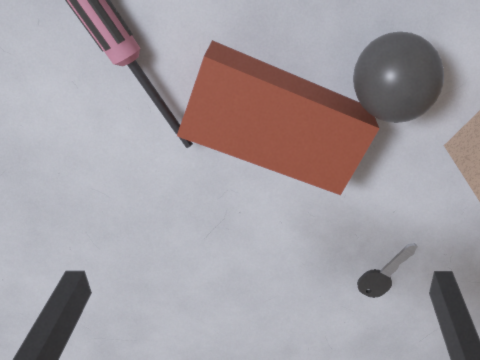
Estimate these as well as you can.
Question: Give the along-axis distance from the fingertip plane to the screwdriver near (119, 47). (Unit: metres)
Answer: approximately 0.112 m

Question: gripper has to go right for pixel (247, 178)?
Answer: no

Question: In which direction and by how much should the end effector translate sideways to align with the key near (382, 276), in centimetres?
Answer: 6.9 cm right

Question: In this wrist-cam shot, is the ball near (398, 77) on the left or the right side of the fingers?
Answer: right

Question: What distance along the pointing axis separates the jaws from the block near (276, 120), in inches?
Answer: approximately 4.0 in

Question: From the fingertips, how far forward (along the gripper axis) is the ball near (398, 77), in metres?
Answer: approximately 0.089 m

